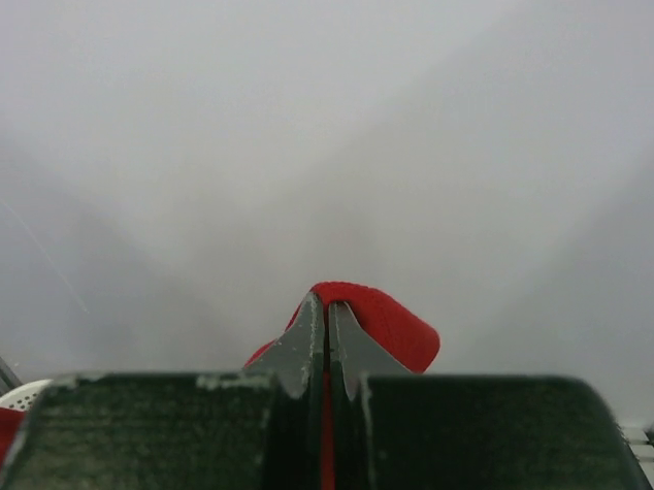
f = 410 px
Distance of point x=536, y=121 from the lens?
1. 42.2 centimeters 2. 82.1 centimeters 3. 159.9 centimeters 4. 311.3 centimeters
1
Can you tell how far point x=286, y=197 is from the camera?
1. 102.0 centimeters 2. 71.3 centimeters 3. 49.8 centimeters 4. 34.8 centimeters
3
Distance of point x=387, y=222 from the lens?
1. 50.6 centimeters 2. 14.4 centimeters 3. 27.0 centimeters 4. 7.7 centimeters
1
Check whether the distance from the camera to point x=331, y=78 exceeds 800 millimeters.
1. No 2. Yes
1
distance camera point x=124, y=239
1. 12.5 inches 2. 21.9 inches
2
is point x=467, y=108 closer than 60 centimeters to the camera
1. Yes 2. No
1
